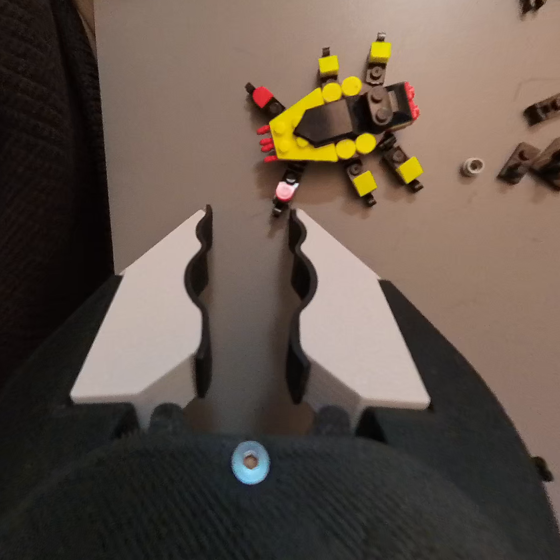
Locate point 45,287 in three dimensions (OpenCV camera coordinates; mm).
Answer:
(-113, 3, 146)

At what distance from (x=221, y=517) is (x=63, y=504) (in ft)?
0.073

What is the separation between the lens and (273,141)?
13.2 centimetres

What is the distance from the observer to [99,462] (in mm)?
52

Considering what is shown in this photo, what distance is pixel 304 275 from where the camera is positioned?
0.345ft

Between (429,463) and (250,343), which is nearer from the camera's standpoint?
(429,463)

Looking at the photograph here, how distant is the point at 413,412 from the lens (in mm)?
67

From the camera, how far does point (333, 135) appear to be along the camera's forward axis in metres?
0.127

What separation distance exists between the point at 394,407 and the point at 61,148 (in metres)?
0.154

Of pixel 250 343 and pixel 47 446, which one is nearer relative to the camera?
pixel 47 446

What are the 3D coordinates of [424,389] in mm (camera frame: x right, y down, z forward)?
(28, 21, 71)

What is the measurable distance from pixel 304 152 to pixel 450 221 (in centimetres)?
7.4

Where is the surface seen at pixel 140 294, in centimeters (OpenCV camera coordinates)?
(-3.8, 0.3, 8.5)

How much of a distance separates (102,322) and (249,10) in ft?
0.521

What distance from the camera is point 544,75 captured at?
13.7 cm

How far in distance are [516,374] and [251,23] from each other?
8.01 inches

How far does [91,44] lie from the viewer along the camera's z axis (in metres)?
0.154

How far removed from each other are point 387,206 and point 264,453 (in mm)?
126

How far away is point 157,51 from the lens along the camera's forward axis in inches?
5.82

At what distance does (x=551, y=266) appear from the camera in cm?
15.0
